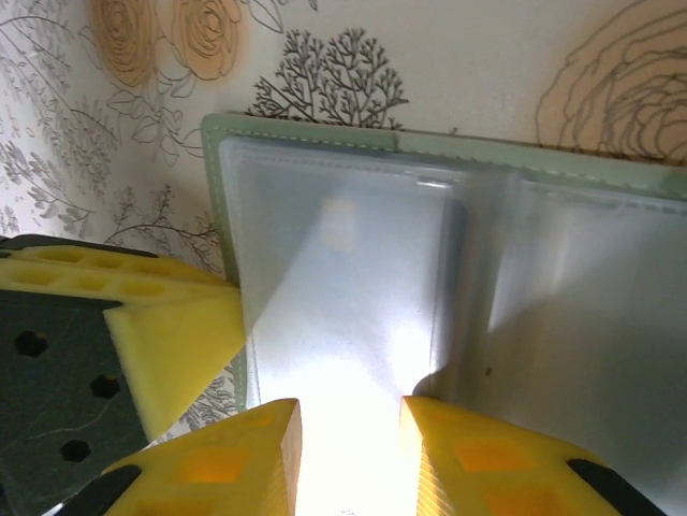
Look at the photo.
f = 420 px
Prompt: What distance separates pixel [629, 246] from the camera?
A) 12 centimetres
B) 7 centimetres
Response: B)

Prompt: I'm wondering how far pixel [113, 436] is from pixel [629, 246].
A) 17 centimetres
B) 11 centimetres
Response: B)

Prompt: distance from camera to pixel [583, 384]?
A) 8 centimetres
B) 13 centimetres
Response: A)

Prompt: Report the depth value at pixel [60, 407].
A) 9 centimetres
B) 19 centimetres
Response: A)

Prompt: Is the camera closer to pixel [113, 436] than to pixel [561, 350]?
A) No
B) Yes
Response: A)

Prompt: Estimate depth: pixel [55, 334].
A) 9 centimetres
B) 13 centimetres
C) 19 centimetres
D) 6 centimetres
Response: A)

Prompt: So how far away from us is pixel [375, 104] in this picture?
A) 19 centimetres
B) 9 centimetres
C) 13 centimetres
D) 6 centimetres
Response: B)

